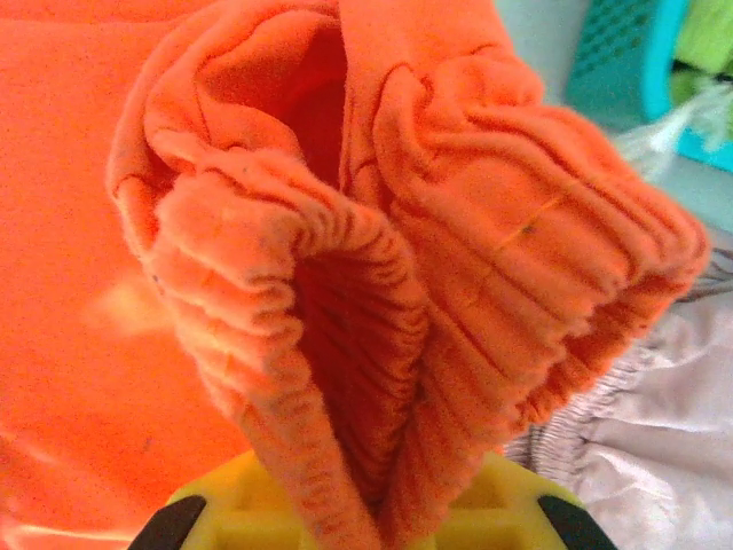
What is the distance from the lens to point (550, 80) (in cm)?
29.3

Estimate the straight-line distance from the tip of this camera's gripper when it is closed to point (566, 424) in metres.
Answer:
0.266

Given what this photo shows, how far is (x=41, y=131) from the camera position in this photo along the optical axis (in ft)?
0.715

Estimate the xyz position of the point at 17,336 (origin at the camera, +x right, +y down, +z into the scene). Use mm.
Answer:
(-178, 31, 231)

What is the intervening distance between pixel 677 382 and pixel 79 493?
0.374 m

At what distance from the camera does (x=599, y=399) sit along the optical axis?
0.301 metres

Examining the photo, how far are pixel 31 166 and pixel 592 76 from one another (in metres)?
0.304

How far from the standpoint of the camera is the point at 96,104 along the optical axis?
22.0cm

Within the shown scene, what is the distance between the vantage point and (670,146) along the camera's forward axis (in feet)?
0.656

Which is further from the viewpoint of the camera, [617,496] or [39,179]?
[617,496]

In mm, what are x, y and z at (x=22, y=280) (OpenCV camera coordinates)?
(-173, 2, 227)

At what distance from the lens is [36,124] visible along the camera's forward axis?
0.712 feet

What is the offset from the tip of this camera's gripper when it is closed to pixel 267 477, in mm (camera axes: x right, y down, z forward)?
(-16, -4, -24)

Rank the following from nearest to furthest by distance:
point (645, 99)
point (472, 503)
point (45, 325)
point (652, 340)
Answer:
point (472, 503) → point (645, 99) → point (45, 325) → point (652, 340)

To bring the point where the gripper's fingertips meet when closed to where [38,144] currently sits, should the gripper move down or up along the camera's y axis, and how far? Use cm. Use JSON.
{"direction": "up", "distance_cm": 9.9}

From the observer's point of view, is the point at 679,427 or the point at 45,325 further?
the point at 679,427

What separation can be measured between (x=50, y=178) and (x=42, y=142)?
0.017 meters

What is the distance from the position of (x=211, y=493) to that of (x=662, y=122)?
0.735ft

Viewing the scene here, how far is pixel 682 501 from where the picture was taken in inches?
12.82

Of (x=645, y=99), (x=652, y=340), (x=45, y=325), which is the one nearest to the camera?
(x=645, y=99)

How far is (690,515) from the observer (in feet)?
1.082

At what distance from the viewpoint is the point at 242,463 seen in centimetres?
7.2

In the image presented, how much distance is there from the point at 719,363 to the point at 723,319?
3.2cm

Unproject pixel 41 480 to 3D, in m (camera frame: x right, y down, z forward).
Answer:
(-0.167, 0.107, 0.233)

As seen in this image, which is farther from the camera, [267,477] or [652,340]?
[652,340]

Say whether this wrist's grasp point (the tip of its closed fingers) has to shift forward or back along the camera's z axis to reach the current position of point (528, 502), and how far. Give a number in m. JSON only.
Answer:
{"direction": "back", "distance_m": 0.032}

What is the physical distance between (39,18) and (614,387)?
1.267ft
